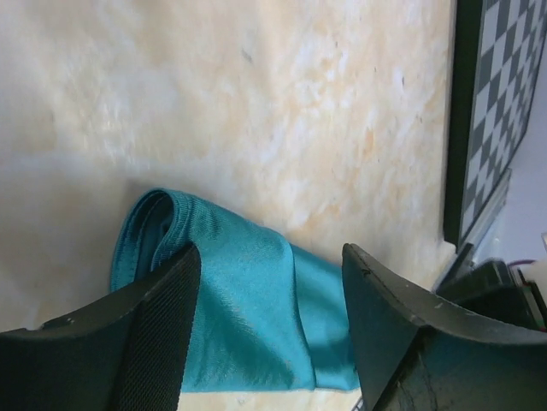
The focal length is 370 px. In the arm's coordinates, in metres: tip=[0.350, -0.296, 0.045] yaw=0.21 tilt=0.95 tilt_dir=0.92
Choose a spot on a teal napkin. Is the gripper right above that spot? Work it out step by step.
Teal napkin: at (270, 337)
Going straight down, the gripper lands at: (231, 237)
Error right in the picture ≈ 0.027 m
Error up in the picture ≈ -0.069 m
Picture right, in the arm's axes = (cos(yaw), sin(yaw)) = (cos(0.21), sin(0.21)) = (0.978, 0.208)
Picture up, in the arm's axes = (-sin(yaw), cos(yaw)) = (-0.208, 0.978)
Move = error right × picture right + error up × picture up = 0.027 × (0.978, 0.208) + (-0.069) × (-0.208, 0.978) = (0.041, -0.062) m
New position = tip + move = (0.350, -0.296) + (0.041, -0.062) = (0.391, -0.358) m
Length of the move = √(0.041² + (-0.062)²) = 0.074 m
Lined up (within 0.02 m)? 0.074 ≥ 0.02, so no
